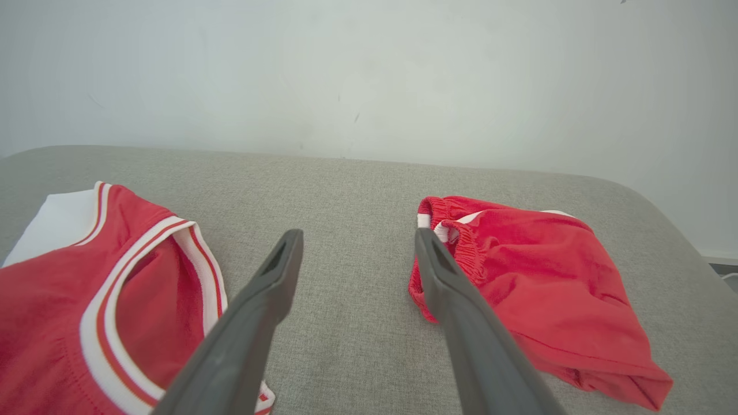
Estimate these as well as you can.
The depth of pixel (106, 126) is 61.0cm.
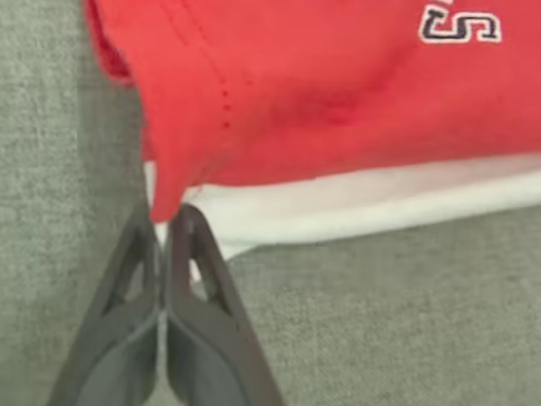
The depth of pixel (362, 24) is 12.8cm.
